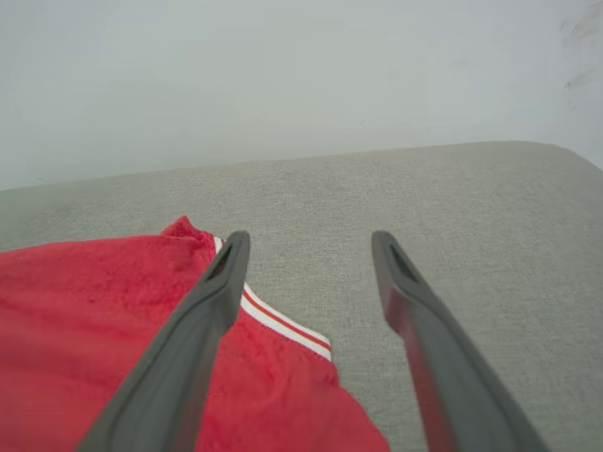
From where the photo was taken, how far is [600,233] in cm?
27.2

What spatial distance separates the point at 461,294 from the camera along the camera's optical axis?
0.238 metres

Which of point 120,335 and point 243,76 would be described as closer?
point 120,335

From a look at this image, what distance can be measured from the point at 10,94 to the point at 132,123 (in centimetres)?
23.6

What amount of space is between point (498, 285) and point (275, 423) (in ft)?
0.642

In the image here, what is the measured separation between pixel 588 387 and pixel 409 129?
490 millimetres

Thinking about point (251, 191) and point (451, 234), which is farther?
point (251, 191)

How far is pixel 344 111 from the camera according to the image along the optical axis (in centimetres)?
56.1

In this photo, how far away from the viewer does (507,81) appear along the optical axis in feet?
1.683

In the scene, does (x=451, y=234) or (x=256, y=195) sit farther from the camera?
(x=256, y=195)

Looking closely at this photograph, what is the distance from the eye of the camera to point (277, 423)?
0.588 feet

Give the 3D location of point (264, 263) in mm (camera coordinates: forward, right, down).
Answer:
(283, -34, 35)

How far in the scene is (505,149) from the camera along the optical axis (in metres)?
0.411

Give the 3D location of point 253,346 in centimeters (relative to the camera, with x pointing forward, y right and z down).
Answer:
(22.2, -3.5, 8.7)

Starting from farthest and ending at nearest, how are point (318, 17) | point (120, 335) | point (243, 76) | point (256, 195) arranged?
point (243, 76)
point (318, 17)
point (256, 195)
point (120, 335)

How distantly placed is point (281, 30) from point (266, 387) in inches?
19.85

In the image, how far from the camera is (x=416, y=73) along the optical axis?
1.685 feet

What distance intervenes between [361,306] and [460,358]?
177mm

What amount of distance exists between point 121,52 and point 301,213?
0.453 metres

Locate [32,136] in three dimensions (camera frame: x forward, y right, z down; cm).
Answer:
(62.2, -56.1, -18.7)

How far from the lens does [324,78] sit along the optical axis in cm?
52.5

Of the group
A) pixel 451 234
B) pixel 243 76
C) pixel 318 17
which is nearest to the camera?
pixel 451 234

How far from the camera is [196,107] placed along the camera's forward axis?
0.567 meters
